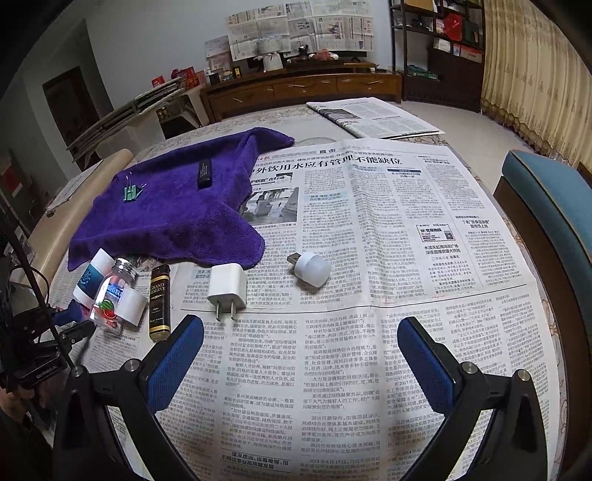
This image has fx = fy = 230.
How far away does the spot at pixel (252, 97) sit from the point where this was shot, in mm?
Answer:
1678 millimetres
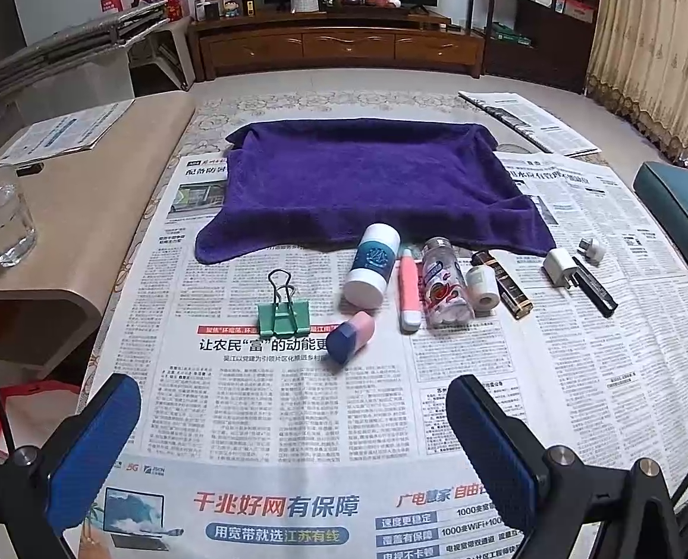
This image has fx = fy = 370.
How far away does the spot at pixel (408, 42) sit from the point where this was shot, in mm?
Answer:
1885 millimetres
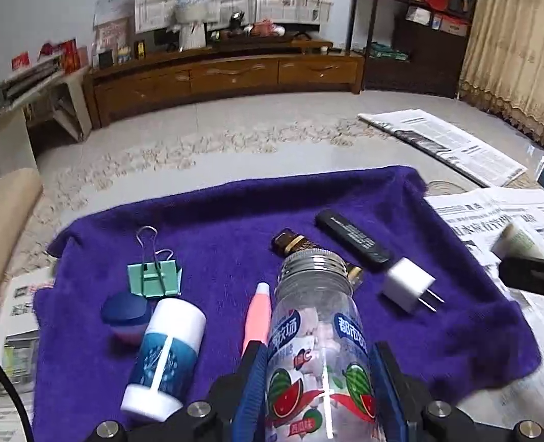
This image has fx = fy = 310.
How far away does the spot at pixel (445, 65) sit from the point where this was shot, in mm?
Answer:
2163 millimetres
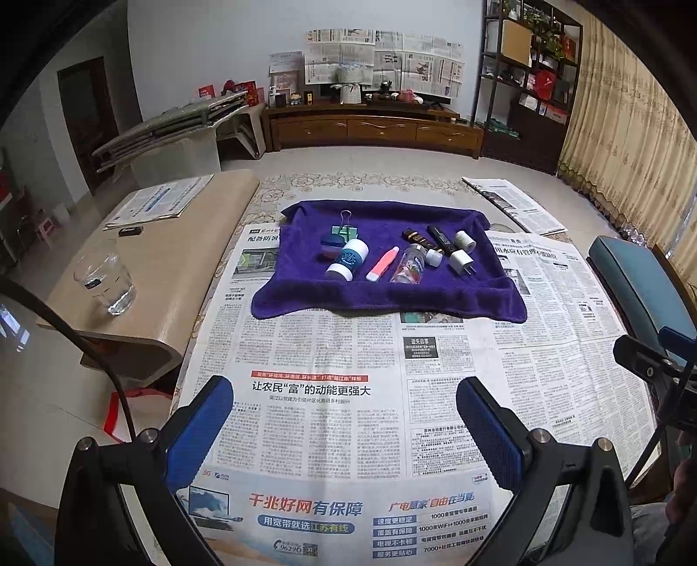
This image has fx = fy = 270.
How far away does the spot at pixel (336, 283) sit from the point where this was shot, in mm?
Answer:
333 millimetres
